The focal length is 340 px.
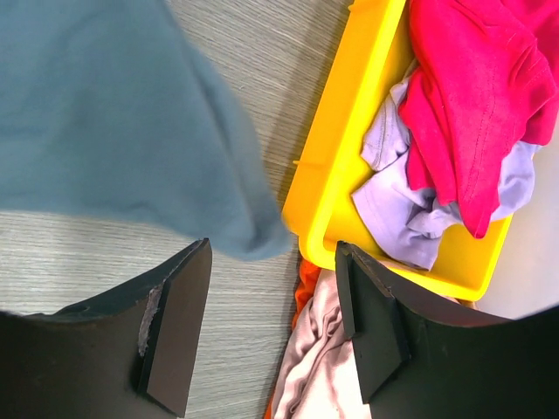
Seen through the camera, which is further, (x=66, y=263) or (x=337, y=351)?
(x=337, y=351)

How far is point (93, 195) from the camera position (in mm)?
200

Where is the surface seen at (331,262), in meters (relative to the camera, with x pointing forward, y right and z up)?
(0.225, 0.033, -0.035)

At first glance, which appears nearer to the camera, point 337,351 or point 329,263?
point 329,263

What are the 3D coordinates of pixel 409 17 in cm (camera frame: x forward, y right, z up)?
(28.3, 10.7, 16.0)

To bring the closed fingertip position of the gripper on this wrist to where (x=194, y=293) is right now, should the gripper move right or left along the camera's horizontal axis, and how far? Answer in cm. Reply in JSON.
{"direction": "left", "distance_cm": 2.8}

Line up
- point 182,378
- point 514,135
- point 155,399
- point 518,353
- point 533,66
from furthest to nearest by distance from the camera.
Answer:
point 514,135
point 533,66
point 182,378
point 155,399
point 518,353

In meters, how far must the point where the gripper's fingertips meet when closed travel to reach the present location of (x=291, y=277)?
0.15

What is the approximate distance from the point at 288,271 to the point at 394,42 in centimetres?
21.7

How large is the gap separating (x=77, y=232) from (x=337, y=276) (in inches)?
6.01

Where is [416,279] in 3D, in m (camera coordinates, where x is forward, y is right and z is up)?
(0.282, 0.112, -0.059)

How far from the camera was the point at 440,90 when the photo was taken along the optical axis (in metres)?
0.27

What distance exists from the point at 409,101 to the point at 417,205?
0.11 m

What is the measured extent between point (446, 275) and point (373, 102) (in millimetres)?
205

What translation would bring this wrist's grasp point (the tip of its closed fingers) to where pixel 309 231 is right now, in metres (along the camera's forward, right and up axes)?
(0.065, 0.021, 0.004)

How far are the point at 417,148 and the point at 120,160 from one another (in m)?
0.24

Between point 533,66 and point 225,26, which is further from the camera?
point 533,66

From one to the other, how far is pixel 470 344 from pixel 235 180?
20.7 centimetres

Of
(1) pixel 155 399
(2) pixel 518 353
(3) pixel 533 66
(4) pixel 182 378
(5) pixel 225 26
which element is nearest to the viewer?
(2) pixel 518 353

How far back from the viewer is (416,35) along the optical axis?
0.28 metres

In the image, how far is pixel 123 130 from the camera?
201 mm

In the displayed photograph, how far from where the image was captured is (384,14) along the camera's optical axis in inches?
8.39

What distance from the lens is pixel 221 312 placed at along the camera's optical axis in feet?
0.85

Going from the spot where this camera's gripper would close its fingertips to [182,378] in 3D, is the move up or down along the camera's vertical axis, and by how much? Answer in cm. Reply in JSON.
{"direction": "down", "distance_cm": 3.5}

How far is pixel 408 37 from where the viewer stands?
11.82 inches

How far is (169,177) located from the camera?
0.22 meters

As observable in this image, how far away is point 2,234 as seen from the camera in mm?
180
